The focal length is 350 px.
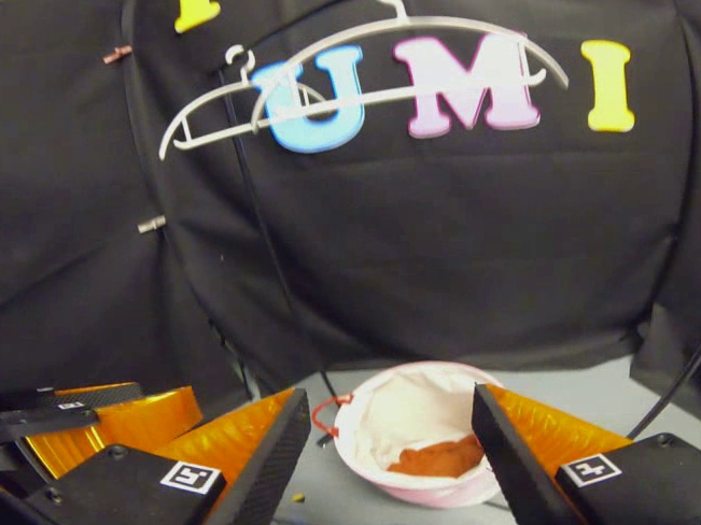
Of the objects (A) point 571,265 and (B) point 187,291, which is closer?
(A) point 571,265

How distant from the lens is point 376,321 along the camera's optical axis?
3.867ft

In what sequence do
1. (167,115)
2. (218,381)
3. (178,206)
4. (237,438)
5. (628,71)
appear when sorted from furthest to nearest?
1. (218,381)
2. (178,206)
3. (167,115)
4. (628,71)
5. (237,438)

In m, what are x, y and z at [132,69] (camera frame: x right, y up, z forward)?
(-0.713, 0.662, 0.752)

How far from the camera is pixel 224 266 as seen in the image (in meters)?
1.172

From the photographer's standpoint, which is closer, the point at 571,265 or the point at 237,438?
the point at 237,438

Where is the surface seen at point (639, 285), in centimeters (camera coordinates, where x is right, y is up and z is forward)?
(100.5, -11.5, 89.3)

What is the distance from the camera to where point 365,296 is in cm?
112.6

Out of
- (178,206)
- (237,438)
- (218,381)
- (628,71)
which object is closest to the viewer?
(237,438)

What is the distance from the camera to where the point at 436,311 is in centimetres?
109.8

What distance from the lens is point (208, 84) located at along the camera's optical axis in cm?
83.2

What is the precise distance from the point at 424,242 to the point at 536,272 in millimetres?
372

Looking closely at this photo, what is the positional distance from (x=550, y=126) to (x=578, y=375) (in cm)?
98.8

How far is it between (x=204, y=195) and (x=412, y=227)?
0.682m

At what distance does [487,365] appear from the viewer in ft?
3.810

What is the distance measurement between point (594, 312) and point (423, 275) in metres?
0.654

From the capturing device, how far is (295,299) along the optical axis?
1.251 m

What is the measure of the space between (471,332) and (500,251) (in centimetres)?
36.5

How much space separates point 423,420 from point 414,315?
0.409 meters

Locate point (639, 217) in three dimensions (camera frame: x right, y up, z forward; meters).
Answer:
(0.885, 0.141, 0.776)

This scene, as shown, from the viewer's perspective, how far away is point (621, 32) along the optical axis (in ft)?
1.657

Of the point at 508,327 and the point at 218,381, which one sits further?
the point at 218,381

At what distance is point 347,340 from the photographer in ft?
4.436
